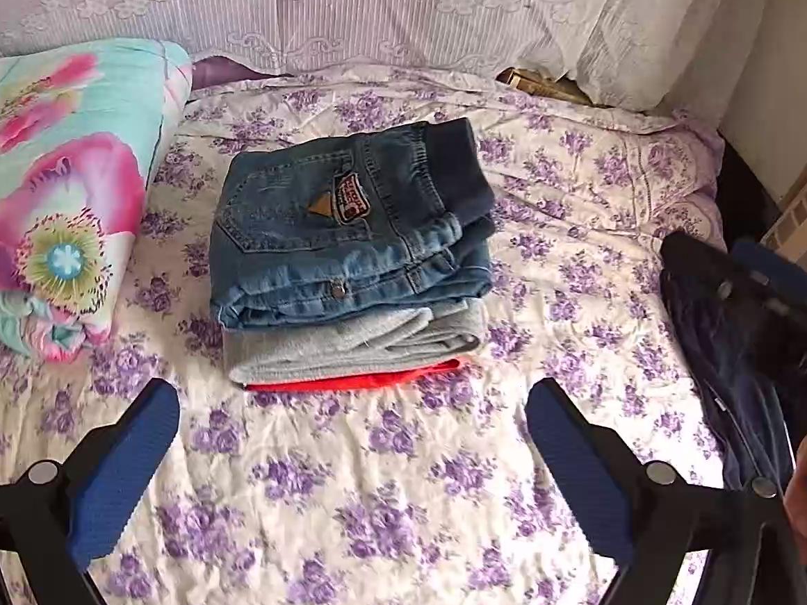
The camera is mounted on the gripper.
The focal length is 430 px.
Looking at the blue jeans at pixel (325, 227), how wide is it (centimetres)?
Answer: 22.6 cm
